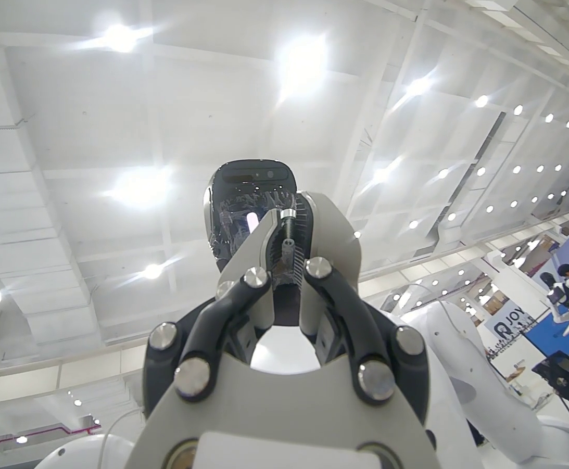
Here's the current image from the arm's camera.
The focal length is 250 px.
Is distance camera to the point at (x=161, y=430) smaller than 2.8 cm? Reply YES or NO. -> NO
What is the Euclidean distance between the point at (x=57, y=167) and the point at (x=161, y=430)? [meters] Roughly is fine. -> Roughly 4.07 m
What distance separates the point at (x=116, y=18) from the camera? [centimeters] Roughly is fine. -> Roughly 222 cm
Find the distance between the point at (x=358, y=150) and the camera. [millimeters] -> Roughly 4076 mm
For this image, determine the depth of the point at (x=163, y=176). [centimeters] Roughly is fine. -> Roughly 333 cm
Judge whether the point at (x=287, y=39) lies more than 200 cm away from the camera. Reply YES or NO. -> YES
